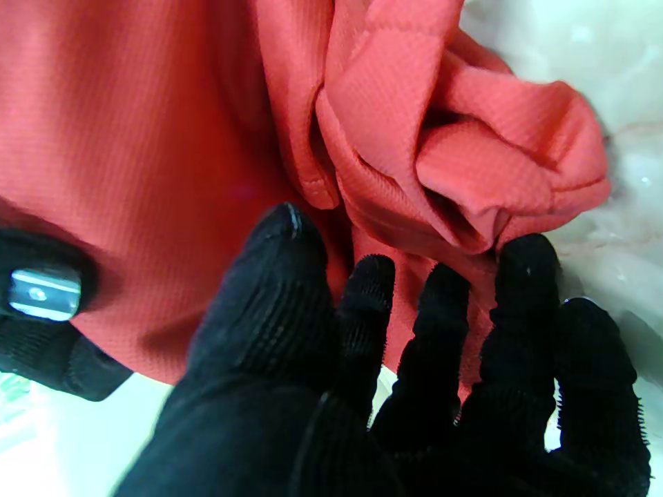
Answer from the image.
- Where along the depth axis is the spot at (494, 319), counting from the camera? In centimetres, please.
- 11.1 cm from the camera.
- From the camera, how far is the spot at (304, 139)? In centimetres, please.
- Roughly 11.7 cm from the viewpoint.
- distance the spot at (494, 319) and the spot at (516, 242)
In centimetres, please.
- Around 2.4 cm.
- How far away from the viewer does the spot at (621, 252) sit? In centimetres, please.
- 9.1 cm or so.
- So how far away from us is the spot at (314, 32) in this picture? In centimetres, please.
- Maybe 10.0 cm.
